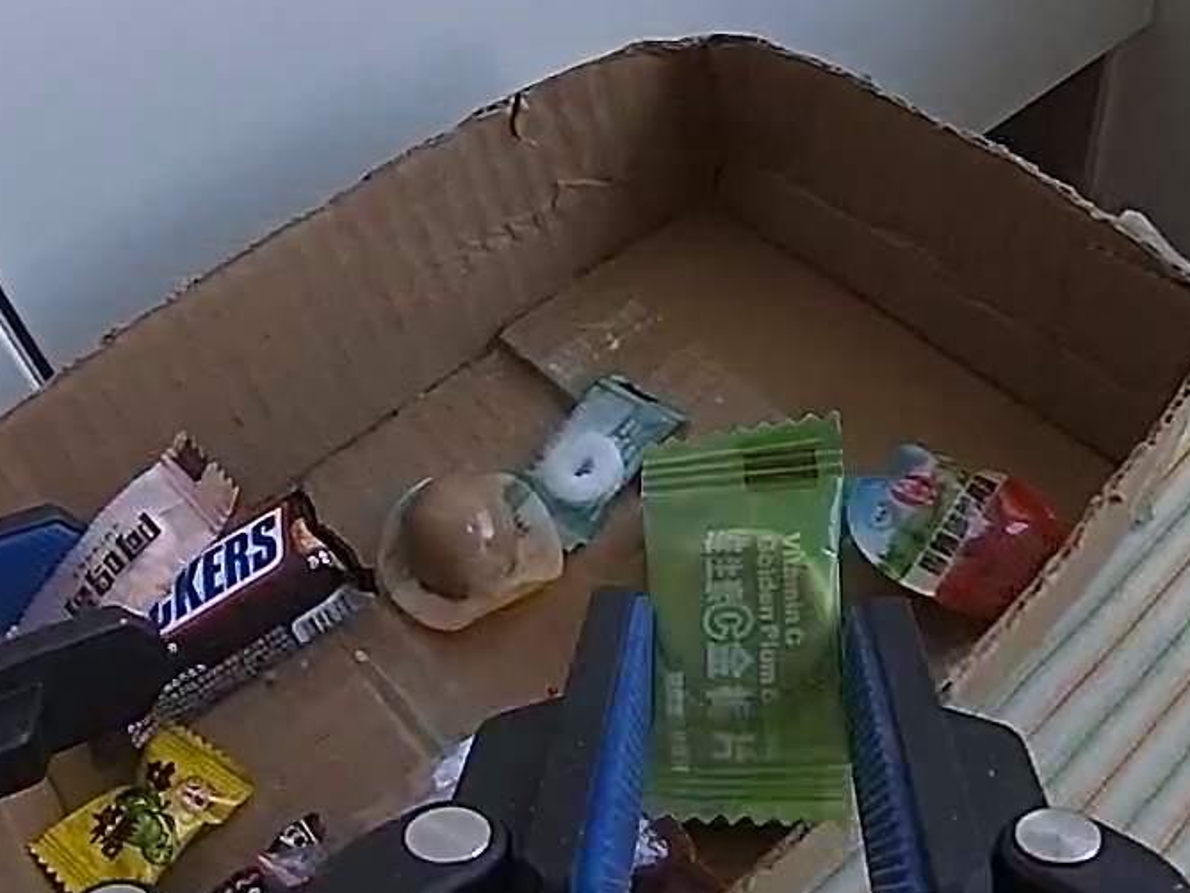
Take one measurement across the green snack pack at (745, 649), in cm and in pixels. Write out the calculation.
Physical size ≈ 4.7 cm
Endpoints: (740, 428), (749, 824)
Size in pixels = √((749 - 740)² + (824 - 428)²) = 396 px
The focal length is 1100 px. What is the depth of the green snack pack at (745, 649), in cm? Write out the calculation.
Distance from the camera = focal length × physical size / size in pixels = 1100 × 4.7 / 396 = 13.1 cm
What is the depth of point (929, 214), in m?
0.268
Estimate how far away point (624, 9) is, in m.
0.360
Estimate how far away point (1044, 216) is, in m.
0.239
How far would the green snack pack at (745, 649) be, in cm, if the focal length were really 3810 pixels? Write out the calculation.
Distance from the camera = focal length × physical size / size in pixels = 3810 × 4.7 / 396 = 45.2 cm
